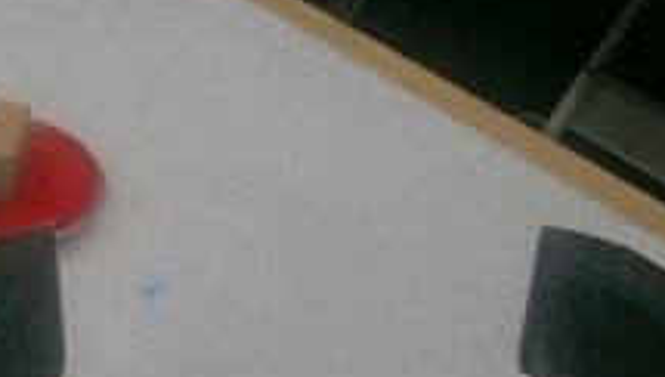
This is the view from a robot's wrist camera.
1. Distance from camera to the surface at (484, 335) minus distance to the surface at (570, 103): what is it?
about -136.5cm
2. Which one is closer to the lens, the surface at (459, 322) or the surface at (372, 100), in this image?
the surface at (459, 322)
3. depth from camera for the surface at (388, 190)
about 36.0cm
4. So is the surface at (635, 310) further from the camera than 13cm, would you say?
no
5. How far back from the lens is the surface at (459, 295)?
about 30.8cm
